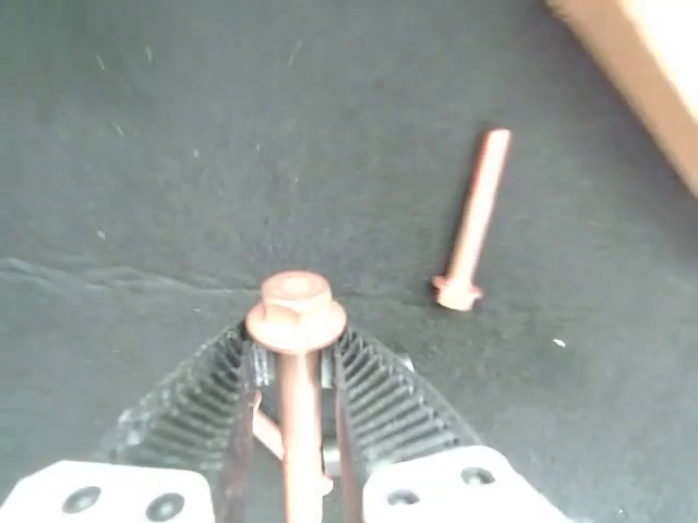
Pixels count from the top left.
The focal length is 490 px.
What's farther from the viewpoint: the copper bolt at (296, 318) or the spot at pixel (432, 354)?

spot at pixel (432, 354)

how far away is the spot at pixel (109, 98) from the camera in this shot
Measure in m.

0.188

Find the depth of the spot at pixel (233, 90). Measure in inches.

7.4

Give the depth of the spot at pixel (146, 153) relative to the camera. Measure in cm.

19.5

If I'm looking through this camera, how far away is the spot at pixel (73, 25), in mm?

179

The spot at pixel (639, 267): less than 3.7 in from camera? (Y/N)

N

